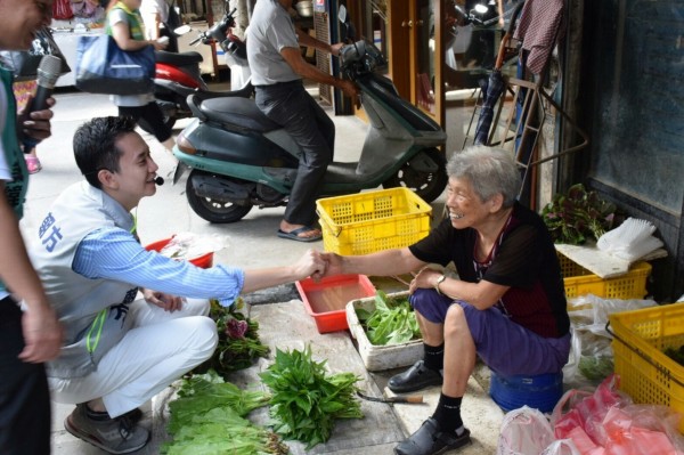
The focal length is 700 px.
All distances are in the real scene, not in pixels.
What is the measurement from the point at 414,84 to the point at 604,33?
3480mm

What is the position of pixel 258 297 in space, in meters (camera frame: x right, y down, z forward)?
(-0.52, 0.43, 4.32)

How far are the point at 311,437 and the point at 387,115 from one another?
3.12 metres

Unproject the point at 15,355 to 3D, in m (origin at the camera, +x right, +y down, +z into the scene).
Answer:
(-0.91, 0.36, 1.94)

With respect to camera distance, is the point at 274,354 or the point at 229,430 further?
the point at 274,354

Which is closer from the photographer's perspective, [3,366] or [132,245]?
[3,366]

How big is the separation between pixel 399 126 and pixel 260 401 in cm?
288

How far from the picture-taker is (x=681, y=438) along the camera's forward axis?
99.7 inches

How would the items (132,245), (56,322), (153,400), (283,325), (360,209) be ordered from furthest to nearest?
(360,209) > (283,325) > (153,400) > (132,245) > (56,322)

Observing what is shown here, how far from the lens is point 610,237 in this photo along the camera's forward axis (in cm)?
375

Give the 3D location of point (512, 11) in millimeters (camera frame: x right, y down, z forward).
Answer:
(1162, -1469, 4750)

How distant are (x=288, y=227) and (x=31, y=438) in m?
3.42

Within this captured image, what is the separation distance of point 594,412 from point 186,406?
169 centimetres

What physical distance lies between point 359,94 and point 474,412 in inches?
121

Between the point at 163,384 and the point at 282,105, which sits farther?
the point at 282,105

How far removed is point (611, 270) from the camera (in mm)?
3582

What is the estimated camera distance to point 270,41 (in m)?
4.89

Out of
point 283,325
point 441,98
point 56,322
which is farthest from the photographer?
point 441,98

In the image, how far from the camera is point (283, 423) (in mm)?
2975

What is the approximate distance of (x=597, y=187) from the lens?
4.30 m

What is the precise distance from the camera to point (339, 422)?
304 cm

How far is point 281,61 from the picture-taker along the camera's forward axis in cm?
497

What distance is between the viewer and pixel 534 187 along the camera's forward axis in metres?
4.86
